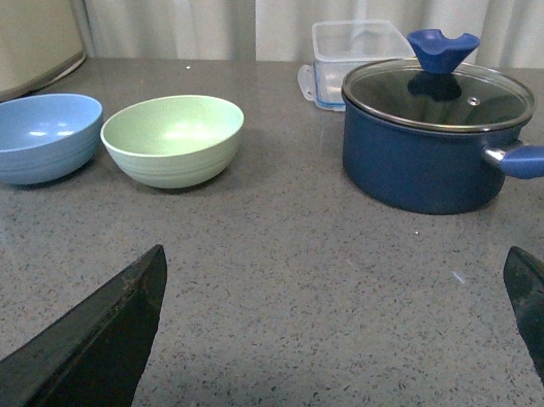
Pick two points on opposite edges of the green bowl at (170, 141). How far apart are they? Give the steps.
Real size ~ 12.3 cm
Opposite edges: (102, 141), (240, 141)
Size in the image = 240 - 102 = 138 px
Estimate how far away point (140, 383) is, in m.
0.225
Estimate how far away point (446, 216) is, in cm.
35.2
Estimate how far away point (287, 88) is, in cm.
62.3
